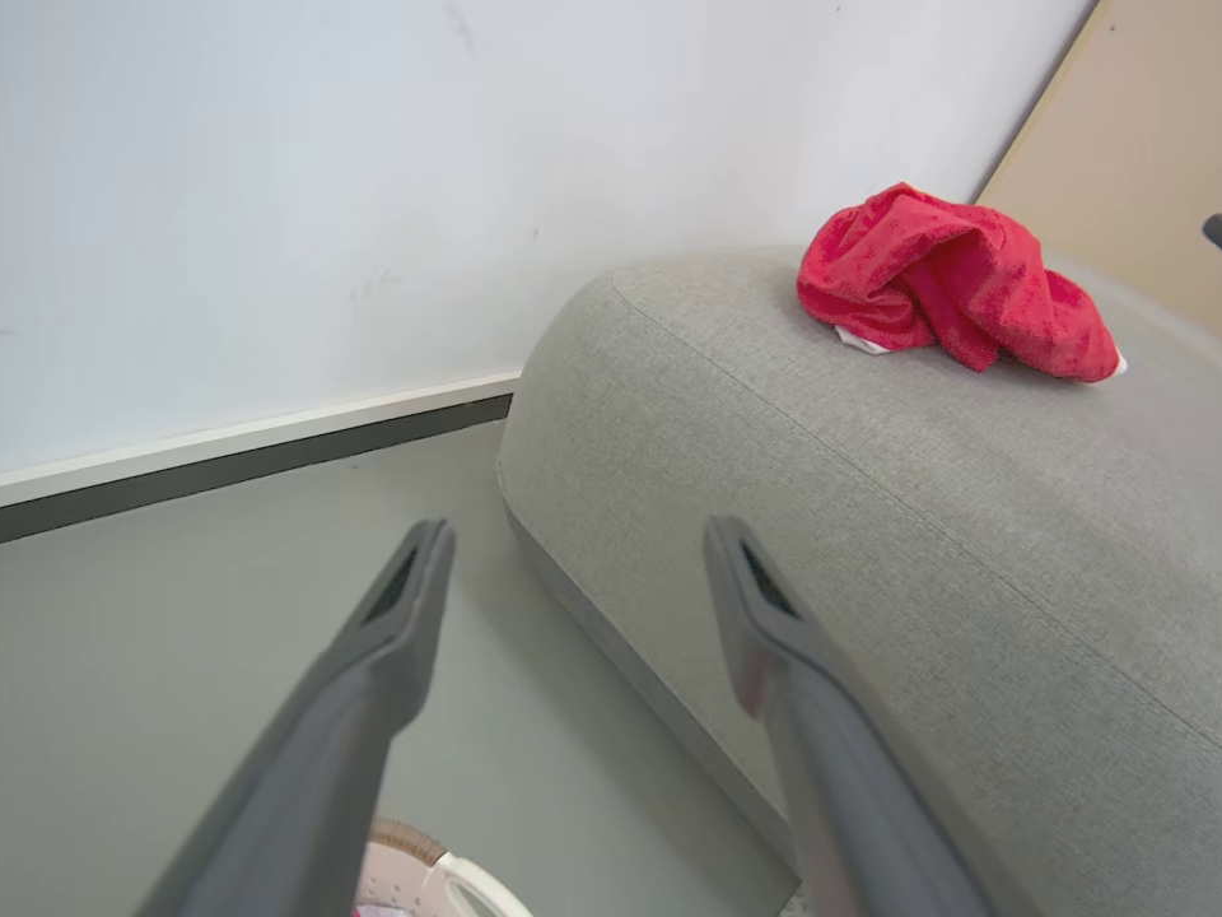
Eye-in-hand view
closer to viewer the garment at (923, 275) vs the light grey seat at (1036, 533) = the light grey seat
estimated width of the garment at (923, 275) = 9 cm
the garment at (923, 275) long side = 19 cm
